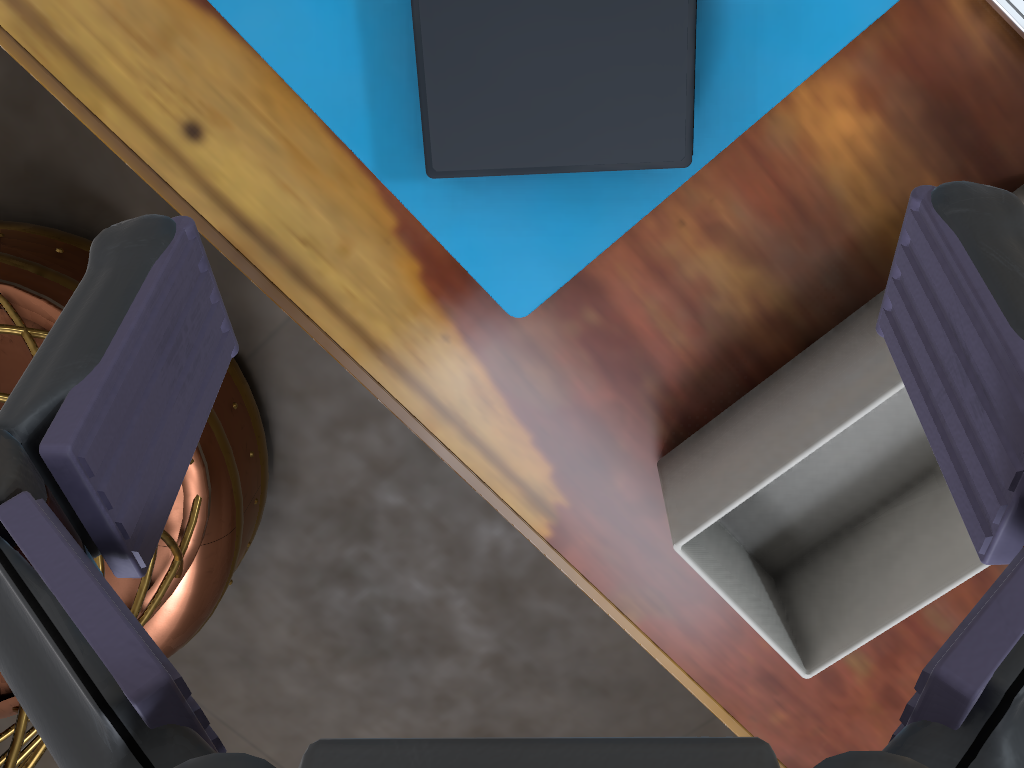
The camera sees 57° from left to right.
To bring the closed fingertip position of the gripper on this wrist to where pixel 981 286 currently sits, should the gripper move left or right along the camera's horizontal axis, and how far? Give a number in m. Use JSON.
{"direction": "right", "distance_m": 0.049}

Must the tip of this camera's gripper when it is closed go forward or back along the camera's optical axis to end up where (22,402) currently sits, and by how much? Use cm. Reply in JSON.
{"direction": "back", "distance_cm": 3.1}

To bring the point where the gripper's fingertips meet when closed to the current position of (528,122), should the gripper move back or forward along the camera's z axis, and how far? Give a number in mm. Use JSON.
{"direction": "forward", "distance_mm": 106}

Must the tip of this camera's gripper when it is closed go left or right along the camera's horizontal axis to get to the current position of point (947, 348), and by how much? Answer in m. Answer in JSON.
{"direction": "right", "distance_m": 0.047}

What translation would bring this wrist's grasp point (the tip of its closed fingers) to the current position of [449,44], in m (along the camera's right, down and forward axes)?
(-0.021, -0.068, 0.099)

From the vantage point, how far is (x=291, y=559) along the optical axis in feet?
4.077

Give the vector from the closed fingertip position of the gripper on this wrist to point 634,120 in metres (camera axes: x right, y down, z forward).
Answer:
(0.026, -0.051, 0.105)

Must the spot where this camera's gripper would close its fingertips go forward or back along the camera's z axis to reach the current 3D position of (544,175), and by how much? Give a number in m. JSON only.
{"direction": "forward", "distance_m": 0.131}

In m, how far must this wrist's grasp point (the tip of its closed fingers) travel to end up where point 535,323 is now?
0.152

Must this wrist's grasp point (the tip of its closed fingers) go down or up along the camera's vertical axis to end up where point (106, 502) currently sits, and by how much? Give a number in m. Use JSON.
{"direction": "down", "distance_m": 0.030}

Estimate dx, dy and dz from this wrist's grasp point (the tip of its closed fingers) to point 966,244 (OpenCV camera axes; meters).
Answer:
(0.050, 0.000, -0.022)

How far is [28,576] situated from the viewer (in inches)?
3.42

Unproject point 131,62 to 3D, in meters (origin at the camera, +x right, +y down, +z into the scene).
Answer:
(-0.106, -0.090, 0.261)

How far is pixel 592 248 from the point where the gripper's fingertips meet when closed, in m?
0.142

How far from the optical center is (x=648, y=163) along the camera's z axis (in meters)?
0.244

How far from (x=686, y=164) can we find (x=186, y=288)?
154 millimetres

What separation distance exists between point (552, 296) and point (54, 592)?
21.0cm

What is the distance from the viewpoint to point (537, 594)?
1.247 meters

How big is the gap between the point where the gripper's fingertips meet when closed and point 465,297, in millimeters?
151

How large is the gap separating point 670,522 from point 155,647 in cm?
20.2
